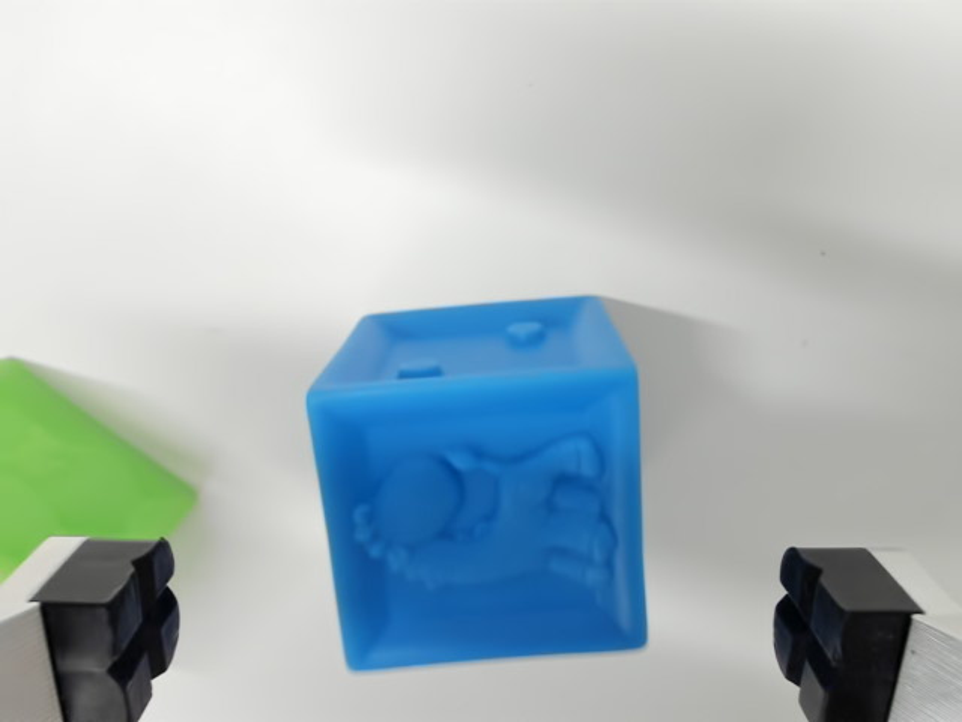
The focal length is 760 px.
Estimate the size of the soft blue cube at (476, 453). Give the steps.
Actual size ≈ 7.2 cm
Edges: (465, 307), (493, 656)
Size in the image = √((493 − 465)² + (656 − 307)²) = 350 px
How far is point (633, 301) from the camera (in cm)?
17.0
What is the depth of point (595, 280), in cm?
16.8
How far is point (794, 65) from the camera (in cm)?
15.6
